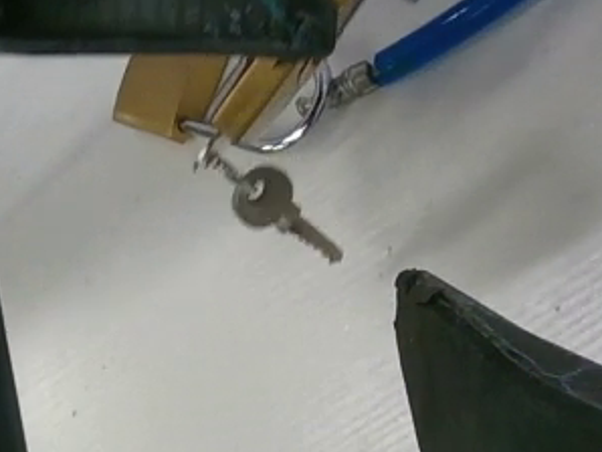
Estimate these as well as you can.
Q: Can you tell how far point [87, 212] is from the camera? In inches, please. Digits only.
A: 14.4
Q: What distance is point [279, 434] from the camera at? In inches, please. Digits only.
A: 10.9
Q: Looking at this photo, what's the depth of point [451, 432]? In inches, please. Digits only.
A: 4.8
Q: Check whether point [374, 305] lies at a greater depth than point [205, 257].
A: no
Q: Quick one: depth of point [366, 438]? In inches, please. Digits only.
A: 10.2
